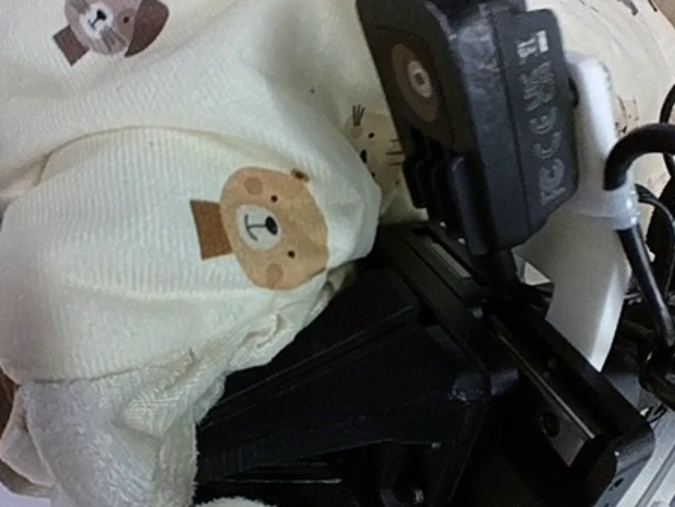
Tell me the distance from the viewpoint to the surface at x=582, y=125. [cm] About 8.3cm.
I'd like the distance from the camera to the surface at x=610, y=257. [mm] It's roughly 96mm from the lens.
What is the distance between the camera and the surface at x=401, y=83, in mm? Roughly 92mm from the viewpoint.
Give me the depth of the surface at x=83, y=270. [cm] Approximately 7.9cm.
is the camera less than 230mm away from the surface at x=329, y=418 yes
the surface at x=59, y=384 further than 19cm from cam no
